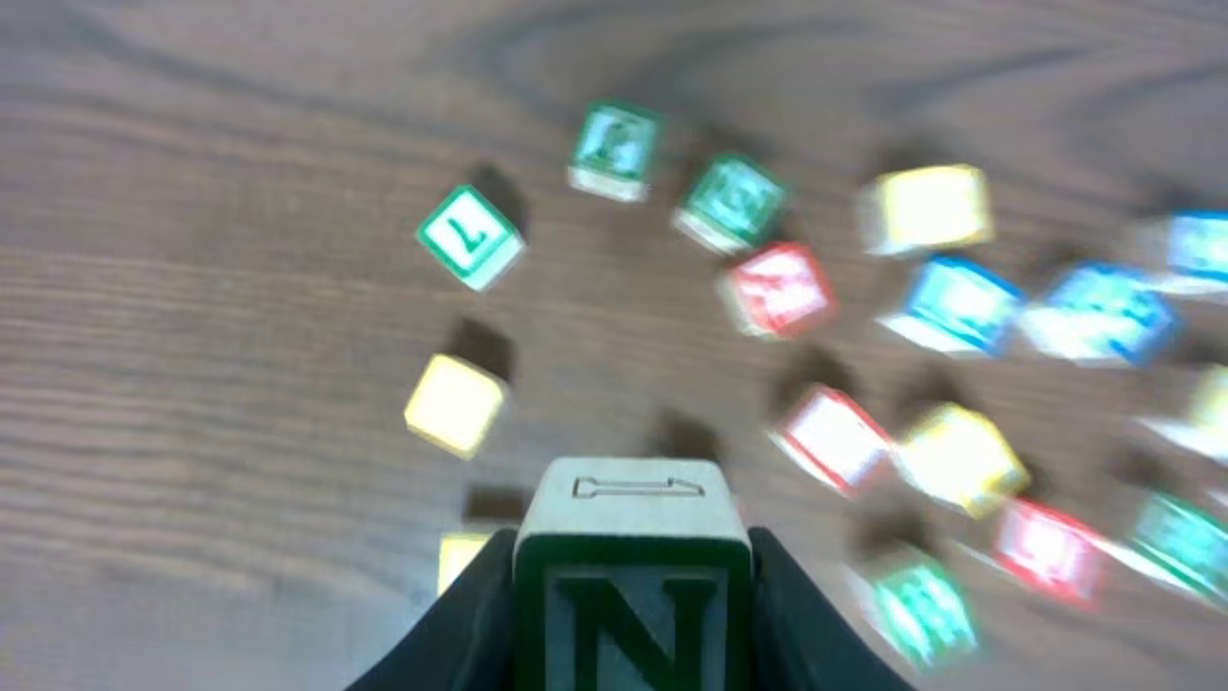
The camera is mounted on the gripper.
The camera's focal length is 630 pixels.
From the camera's angle, does the yellow-faced cube at pixel [453, 405] head right if it's pushed at the red-framed cube at pixel [1046, 549]?
Options: no | yes
yes

Using pixel coordinates with the origin at the top-left corner, does the red-framed cube at pixel [1046, 549] have a larger x value than the yellow-faced cube at pixel [453, 405]?
Options: no | yes
yes

After mirroring the image top-to-bottom, which would appear higher, the yellow-faced cube at pixel [453, 405] or the red-framed cube at pixel [1046, 549]?
Options: the yellow-faced cube | the red-framed cube
the red-framed cube

If the screen darkens row by row starting at the top, which of the red-framed cube at pixel [1046, 549] or the yellow-faced cube at pixel [453, 405] goes dark first?
Options: the red-framed cube | the yellow-faced cube
the yellow-faced cube

